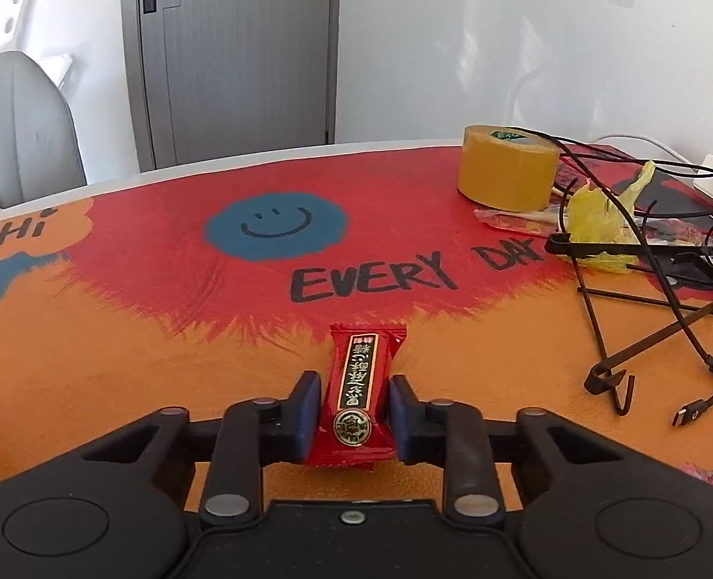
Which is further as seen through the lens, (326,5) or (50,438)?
(326,5)

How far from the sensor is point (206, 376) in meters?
0.17

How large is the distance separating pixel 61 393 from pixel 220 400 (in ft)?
0.26

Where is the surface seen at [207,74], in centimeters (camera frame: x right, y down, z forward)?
(-59.4, -85.6, 146.8)

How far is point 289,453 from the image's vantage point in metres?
0.09

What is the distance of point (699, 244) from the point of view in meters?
0.27

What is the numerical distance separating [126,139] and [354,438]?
70.65 inches

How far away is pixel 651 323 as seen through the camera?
213mm

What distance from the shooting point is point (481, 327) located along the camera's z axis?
20.8cm

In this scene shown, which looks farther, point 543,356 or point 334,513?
point 543,356

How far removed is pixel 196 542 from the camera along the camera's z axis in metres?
0.05

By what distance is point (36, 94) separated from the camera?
54.8 centimetres

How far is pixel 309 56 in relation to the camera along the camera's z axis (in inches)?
62.27

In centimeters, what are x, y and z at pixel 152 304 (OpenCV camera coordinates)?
(-10.9, 0.8, 20.9)

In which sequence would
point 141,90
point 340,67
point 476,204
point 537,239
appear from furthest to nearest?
point 340,67 → point 141,90 → point 476,204 → point 537,239

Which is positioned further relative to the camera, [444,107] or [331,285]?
[444,107]

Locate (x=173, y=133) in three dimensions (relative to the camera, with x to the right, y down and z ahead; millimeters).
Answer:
(-759, -642, 1560)

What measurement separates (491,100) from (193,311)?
0.85m

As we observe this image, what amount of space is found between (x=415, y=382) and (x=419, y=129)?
3.619 feet

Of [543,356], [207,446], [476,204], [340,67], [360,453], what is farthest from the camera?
[340,67]

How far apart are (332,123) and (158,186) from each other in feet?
5.33

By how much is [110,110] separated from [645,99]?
5.711ft

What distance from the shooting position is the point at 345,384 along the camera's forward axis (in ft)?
0.41
